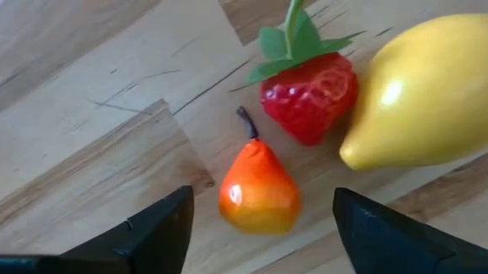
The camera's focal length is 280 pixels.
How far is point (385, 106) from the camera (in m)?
0.080
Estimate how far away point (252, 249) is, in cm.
12.2
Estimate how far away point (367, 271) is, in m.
0.082
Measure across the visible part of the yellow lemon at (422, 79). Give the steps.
Actual span ≈ 4.3 cm
Opposite edges: (419, 24), (427, 164)
Span in pixels = √((427 - 419)² + (164 - 24)²) = 140 px
